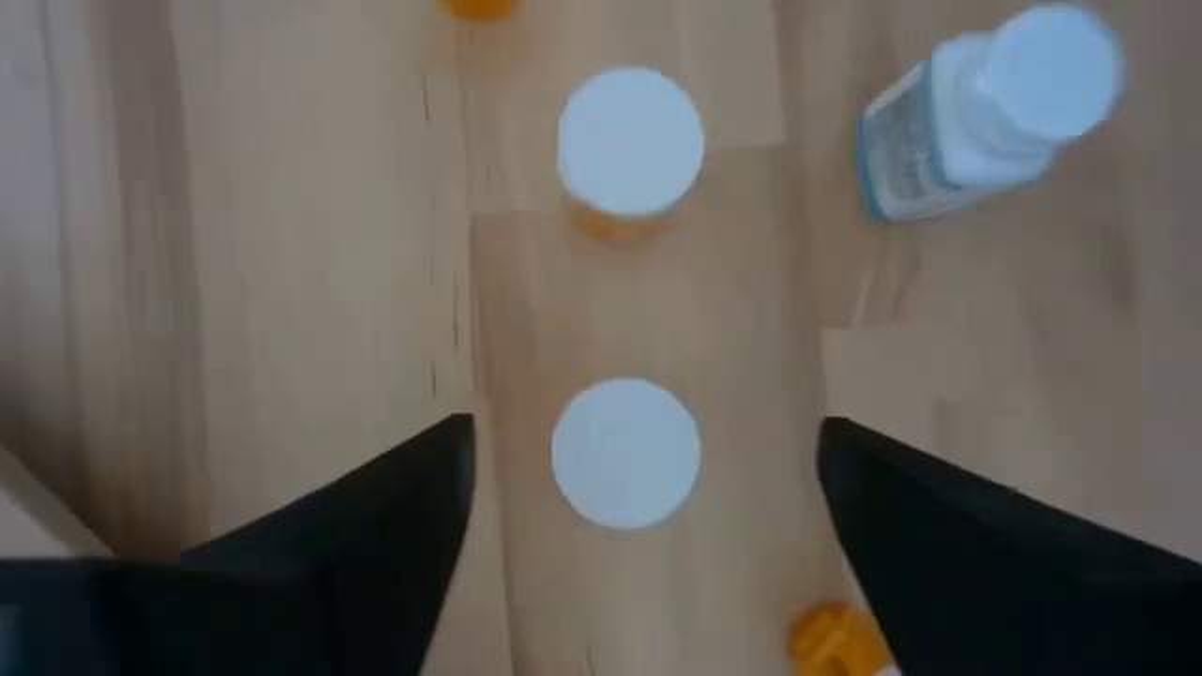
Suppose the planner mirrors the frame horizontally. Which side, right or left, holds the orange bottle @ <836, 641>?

left

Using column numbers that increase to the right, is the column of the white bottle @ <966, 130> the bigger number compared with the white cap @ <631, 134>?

yes

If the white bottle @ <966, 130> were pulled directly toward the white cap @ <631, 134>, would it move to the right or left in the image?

left

